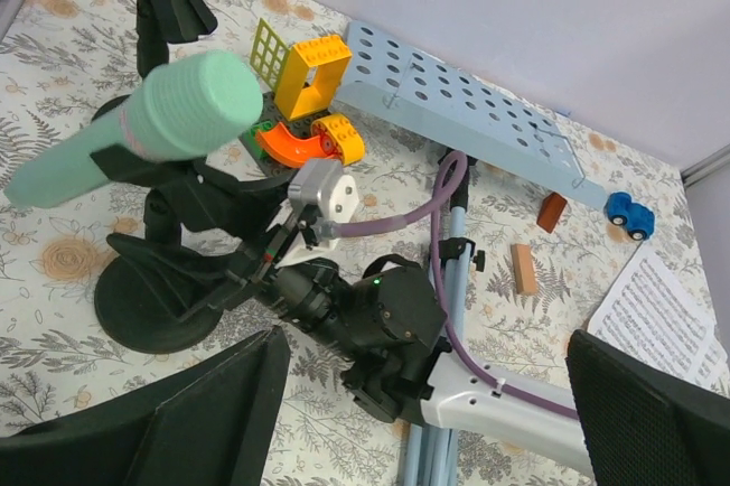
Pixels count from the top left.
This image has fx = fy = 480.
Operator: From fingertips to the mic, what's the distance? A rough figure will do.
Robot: 159 mm.
